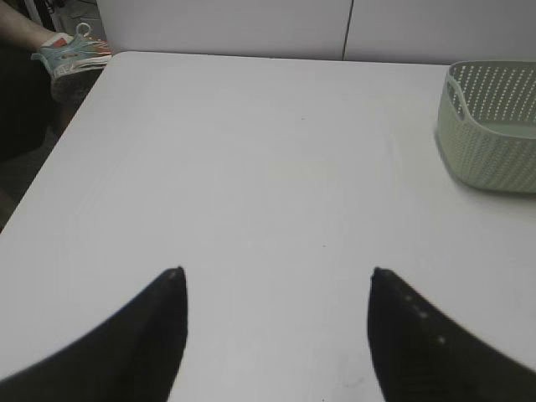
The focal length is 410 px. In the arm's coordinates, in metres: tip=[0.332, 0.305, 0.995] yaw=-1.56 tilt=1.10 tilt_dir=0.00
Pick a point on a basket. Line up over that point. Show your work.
Basket: pixel (490, 152)
Going straight down, the gripper lands: below the picture
Error right in the picture ≈ 0.233 m
Error up in the picture ≈ 0.267 m
Picture right, in the arm's axes = (cos(yaw), sin(yaw)) = (cos(-1.56), sin(-1.56)) = (0.011, -1.000)
Picture up, in the arm's axes = (-sin(yaw), cos(yaw)) = (1.000, 0.011)
Move = error right × picture right + error up × picture up = 0.233 × (0.011, -1.000) + 0.267 × (1.000, 0.011) = (0.270, -0.230) m
Goal = tip + move = (0.332, 0.305) + (0.270, -0.230) = (0.602, 0.075) m
Distance to move = √(0.270² + (-0.230)²) = 0.355 m
Lined up before moving (within 0.02 m)? 0.355 ≥ 0.02, so no
